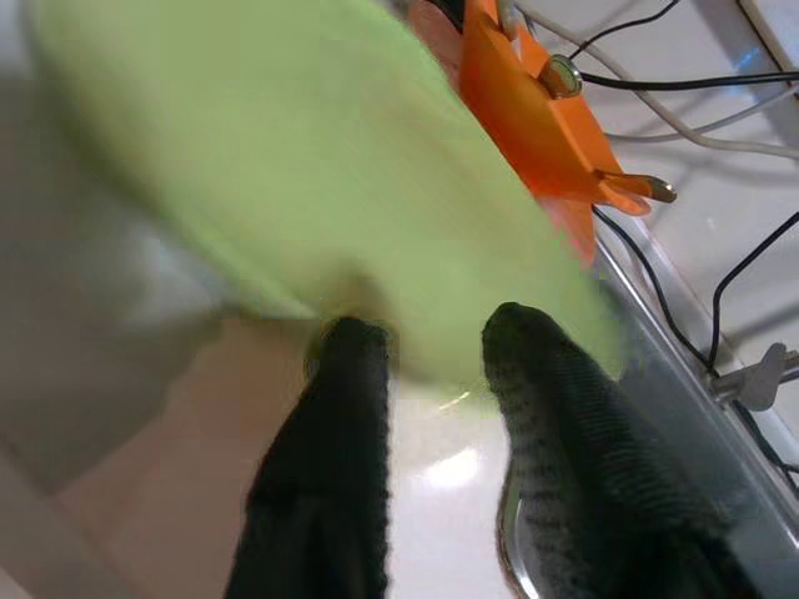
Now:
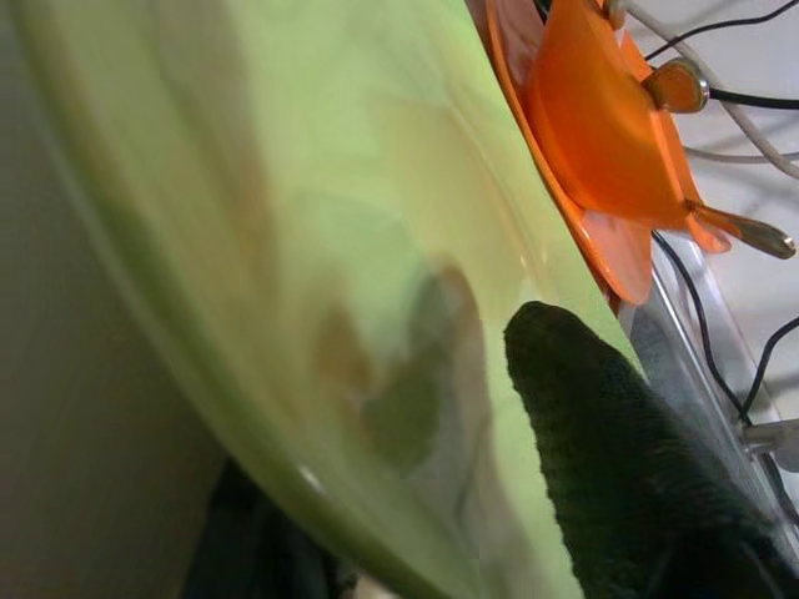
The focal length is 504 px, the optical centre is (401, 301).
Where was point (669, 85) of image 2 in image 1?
[554, 77]
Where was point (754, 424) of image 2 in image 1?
[721, 376]
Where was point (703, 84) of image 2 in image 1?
[577, 73]
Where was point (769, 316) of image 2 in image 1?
[716, 275]
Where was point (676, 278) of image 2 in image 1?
[628, 254]
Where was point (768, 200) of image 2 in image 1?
[693, 171]
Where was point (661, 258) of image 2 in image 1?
[609, 236]
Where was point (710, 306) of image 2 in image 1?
[664, 275]
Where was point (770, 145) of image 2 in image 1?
[682, 122]
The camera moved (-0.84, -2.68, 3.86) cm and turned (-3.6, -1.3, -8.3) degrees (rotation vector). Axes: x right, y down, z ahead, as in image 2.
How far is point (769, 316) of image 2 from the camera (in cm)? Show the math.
In image 1: (716, 275)
Lens distortion: small
Corrected for the turn = (716, 275) rotated by (3.6, 1.3, 8.3) degrees = (736, 290)
Shift in x = 736 - 769 = -33 px
Pixels from centre = 736 - 401 = 335 px
Depth = (focal length * move right - pixels from centre * move ahead) / shift = (504 * (-0.84) - 335 * 3.86) / (-33) = (-423.36 - 1293.1) / (-33) = -1716.46 / (-33) = 52.0 cm
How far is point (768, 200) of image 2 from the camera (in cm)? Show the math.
In image 1: (693, 171)
Lens distortion: small
Corrected for the turn = (693, 171) rotated by (3.6, 1.3, 8.3) degrees = (732, 181)
Shift in x = 732 - 768 = -36 px
Pixels from centre = 732 - 401 = 331 px
Depth = (focal length * move right - pixels from centre * move ahead) / shift = (504 * (-0.84) - 331 * 3.86) / (-36) = (-423.36 - 1277.66) / (-36) = -1701.02 / (-36) = 47.3 cm
